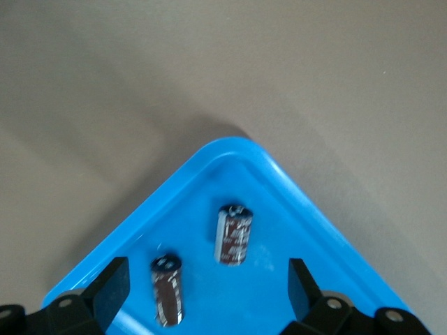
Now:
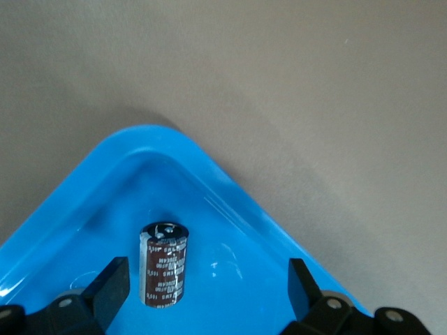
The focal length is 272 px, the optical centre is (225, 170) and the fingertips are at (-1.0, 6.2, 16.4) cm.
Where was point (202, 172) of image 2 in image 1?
[268, 171]
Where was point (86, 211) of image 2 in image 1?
[184, 195]
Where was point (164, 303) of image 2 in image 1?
[233, 263]
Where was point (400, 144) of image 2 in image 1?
[426, 154]
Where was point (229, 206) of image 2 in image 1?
[285, 196]
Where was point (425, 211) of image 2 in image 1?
[446, 210]
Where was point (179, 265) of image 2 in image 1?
[245, 236]
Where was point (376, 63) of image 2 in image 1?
[409, 89]
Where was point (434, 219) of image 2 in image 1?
out of view
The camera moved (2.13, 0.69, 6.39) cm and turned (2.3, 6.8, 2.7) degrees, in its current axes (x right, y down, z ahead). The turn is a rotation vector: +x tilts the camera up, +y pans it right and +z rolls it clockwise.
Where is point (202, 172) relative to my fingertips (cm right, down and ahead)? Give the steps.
Same point in image 1: (268, 171)
Lens distortion: small
Without the rotation = (268, 171) rotated by (-2.3, -6.8, -2.7) degrees = (236, 181)
Shift in x = 236 - 202 = 34 px
Pixels from centre = 236 - 225 = 11 px
Depth = (focal length × move right - pixels from centre × move ahead) / shift = (272 × 2.13 - 11 × 6.39) / 34 = (579.36 - 70.29) / 34 = 509.07 / 34 = 15.0 cm
Right of the camera = (x - centre x) × depth / focal length = (202 - 225) × 15.0 / 272 = -1.3 cm
Down from the camera = (y - centre y) × depth / focal length = (172 - 170) × 15.0 / 272 = 0.1 cm
From the fingertips = (right, down, depth) - fingertips = (-1.3, 0.1, 15.0) - (-1.0, 6.2, 16.4) = (-0.3, -6.1, -1.4) cm
Would closing now pinch that exact spot? no
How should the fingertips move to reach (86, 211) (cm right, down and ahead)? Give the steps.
Same point in image 1: (184, 195)
Lens distortion: small
Without the rotation = (184, 195) rotated by (-2.3, -6.8, -2.7) degrees = (151, 210)
Shift in x = 151 - 86 = 65 px
Pixels from centre = 151 - 225 = -74 px
Depth = (focal length × move right - pixels from centre × move ahead) / shift = (272 × 2.13 - (-74) × 6.39) / 65 = (579.36 - (-472.86)) / 65 = 1052.22 / 65 = 16.2 cm
Right of the camera = (x - centre x) × depth / focal length = (86 - 225) × 16.2 / 272 = -8.3 cm
Down from the camera = (y - centre y) × depth / focal length = (211 - 170) × 16.2 / 272 = 2.4 cm
From the fingertips = (right, down, depth) - fingertips = (-8.3, 2.4, 16.2) - (-1.0, 6.2, 16.4) = (-7.3, -3.8, -0.2) cm
Would closing now pinch that exact spot? no
